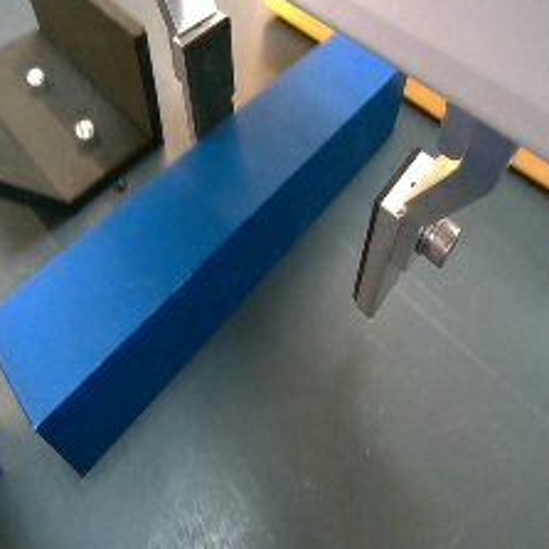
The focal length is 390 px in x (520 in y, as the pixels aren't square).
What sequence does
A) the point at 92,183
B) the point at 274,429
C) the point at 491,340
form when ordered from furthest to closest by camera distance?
1. the point at 92,183
2. the point at 491,340
3. the point at 274,429

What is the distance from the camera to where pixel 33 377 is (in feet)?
0.354

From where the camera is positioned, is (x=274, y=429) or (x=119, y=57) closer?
(x=274, y=429)

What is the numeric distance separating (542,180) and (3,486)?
0.855 feet

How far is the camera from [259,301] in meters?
0.167

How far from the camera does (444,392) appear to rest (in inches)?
5.98

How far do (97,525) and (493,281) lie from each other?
17.9 cm

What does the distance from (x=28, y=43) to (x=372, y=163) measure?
219 mm

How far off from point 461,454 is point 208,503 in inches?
3.66

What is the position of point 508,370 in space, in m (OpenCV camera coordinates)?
(0.096, 0.030, 0.158)

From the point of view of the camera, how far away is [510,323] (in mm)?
168

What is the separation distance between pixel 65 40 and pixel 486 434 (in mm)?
263

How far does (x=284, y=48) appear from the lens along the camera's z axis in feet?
0.842

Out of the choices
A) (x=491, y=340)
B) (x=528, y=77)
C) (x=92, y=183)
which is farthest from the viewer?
(x=92, y=183)

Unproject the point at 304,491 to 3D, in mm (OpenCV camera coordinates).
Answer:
(10, 57, 133)

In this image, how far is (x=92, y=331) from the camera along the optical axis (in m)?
0.116

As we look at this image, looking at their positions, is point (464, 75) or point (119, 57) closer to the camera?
point (464, 75)

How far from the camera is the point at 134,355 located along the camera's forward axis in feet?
0.400

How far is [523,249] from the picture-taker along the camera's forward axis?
0.188 meters

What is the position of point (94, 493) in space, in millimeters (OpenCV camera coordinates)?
(-62, 57, 128)

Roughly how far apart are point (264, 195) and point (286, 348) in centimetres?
4.7

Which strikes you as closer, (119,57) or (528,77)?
(528,77)

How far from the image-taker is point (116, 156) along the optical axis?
0.196 m
